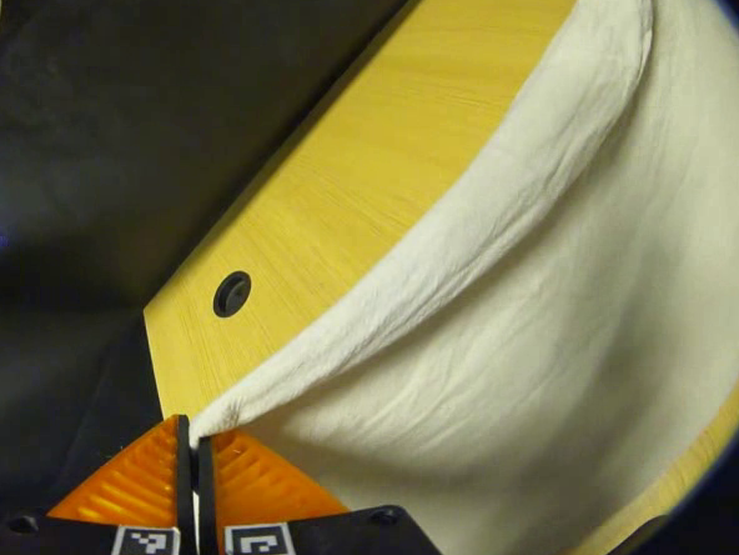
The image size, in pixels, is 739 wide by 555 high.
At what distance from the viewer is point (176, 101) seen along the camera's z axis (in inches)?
12.93

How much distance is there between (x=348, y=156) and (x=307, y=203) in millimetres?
71

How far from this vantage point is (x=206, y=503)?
75mm

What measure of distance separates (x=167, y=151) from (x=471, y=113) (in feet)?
1.02

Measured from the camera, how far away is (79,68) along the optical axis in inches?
9.31

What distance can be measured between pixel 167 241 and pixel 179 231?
0.066ft

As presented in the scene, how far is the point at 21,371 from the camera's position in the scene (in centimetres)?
33.1

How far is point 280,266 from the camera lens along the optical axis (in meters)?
0.38

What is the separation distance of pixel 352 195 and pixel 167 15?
0.27 metres

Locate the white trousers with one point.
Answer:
(562, 286)

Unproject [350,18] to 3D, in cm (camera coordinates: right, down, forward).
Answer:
(1.3, -36.0, 41.2)

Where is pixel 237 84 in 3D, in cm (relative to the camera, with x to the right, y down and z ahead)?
(-12.4, -23.5, 36.6)

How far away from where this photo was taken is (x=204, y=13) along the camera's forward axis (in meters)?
0.29

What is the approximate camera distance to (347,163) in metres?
0.40

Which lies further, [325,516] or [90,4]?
[90,4]

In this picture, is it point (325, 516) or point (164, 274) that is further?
point (164, 274)

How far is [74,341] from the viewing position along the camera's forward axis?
0.39m

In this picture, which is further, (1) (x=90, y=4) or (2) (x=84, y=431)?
(2) (x=84, y=431)
